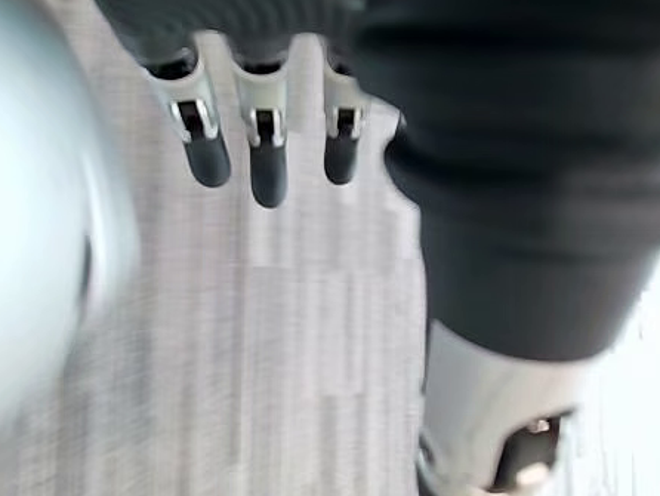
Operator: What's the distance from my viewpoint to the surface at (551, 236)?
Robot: The depth is 5.2 centimeters.
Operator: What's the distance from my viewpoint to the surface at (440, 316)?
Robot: The depth is 6.8 centimeters.
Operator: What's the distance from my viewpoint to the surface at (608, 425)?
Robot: The depth is 129.2 centimeters.
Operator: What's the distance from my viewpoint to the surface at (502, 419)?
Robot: The depth is 6.8 centimeters.
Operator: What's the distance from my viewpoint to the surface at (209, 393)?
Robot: The depth is 60.9 centimeters.
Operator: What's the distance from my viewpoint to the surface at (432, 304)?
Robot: The depth is 7.0 centimeters.
